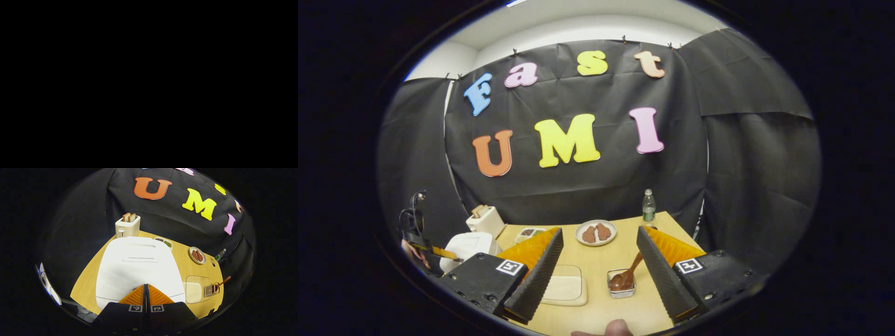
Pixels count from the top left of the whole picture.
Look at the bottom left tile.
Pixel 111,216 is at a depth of 597 mm.
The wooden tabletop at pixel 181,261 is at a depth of 465 mm.
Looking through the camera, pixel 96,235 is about 589 mm away.
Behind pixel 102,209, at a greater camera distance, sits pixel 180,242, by 264 mm.
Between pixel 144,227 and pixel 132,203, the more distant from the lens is pixel 144,227.
